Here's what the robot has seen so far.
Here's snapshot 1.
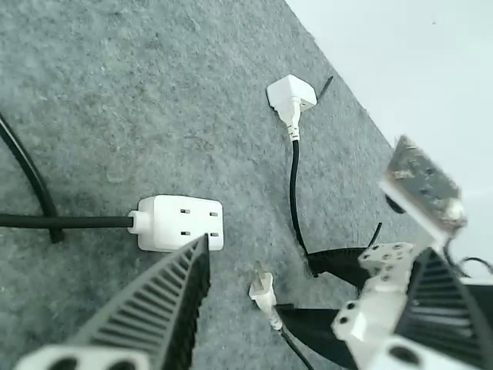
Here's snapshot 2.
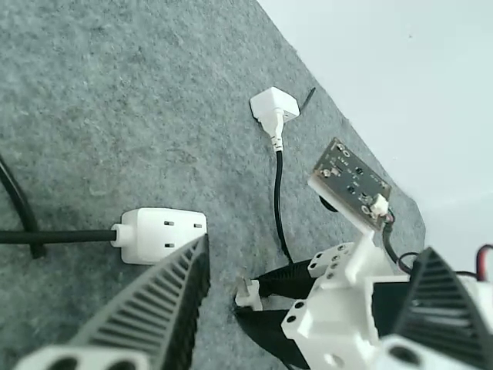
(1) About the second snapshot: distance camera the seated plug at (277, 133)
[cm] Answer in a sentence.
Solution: The seated plug at (277, 133) is at a depth of 32.0 cm.
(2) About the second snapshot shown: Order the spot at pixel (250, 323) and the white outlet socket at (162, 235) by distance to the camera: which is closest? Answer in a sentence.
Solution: Comparing how far the spot at pixel (250, 323) and the white outlet socket at (162, 235) are from the camera, the nearer is the white outlet socket at (162, 235).
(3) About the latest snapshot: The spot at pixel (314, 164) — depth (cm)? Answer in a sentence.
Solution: The distance between the lens and the spot at pixel (314, 164) is 41.2 cm.
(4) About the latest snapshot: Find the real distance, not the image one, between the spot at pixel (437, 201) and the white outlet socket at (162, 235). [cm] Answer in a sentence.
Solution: The distance of the spot at pixel (437, 201) from the white outlet socket at (162, 235) is about 68.6 cm.
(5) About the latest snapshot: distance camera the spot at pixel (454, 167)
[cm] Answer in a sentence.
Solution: Seen from the camera, the spot at pixel (454, 167) lies at a depth of 61.6 cm.
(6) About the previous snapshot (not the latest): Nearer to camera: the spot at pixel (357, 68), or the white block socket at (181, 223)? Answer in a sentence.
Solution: Weighing the spot at pixel (357, 68) against the white block socket at (181, 223) for camera distance, the nearer is the white block socket at (181, 223).
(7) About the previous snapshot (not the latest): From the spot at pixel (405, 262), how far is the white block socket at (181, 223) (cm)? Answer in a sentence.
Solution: The Euclidean distance from the spot at pixel (405, 262) to the white block socket at (181, 223) measures 12.9 cm.
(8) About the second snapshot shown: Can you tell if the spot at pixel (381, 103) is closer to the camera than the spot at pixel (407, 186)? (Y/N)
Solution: Y.
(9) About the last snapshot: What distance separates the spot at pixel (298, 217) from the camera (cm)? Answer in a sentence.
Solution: The spot at pixel (298, 217) lies at roughly 34.7 cm from the camera.
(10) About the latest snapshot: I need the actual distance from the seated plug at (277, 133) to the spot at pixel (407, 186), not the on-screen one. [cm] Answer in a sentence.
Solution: From the seated plug at (277, 133) to the spot at pixel (407, 186) it is 46.6 cm.
